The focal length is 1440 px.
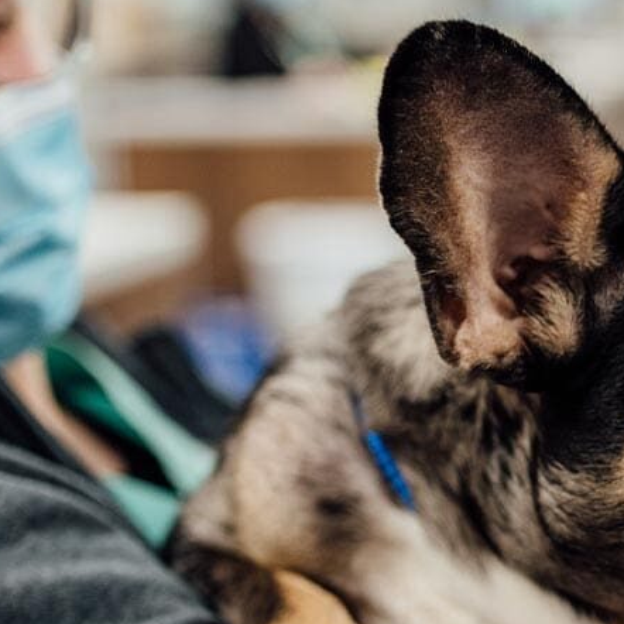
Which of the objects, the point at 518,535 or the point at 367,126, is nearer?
the point at 518,535

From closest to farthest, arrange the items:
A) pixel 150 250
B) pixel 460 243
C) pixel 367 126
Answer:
pixel 460 243 < pixel 150 250 < pixel 367 126

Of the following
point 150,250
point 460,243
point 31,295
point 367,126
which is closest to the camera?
point 460,243

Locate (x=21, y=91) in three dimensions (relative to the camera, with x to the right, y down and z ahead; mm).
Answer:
(-275, -208, 1404)

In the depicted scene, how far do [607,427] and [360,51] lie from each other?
8.08m

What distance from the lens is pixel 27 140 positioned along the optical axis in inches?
54.9

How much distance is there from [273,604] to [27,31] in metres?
0.68

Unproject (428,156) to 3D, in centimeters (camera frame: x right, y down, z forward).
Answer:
(7, -9, 88)

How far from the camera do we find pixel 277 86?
7139 millimetres

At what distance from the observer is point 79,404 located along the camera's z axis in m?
1.54

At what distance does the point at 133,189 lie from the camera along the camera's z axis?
6095 mm

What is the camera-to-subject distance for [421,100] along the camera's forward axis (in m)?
0.86

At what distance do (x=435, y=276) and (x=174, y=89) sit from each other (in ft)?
20.7

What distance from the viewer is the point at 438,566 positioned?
1.10 meters

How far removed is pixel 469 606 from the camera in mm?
1088

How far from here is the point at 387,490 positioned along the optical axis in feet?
3.67

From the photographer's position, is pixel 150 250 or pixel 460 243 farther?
pixel 150 250

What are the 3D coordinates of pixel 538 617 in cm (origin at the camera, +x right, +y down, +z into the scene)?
(17, 23, 106)

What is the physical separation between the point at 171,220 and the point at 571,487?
8.94 ft

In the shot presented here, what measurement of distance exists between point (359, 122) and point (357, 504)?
473cm

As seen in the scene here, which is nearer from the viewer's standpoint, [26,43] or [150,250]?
[26,43]

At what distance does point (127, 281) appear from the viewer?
3057mm

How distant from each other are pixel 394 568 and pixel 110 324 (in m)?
2.40
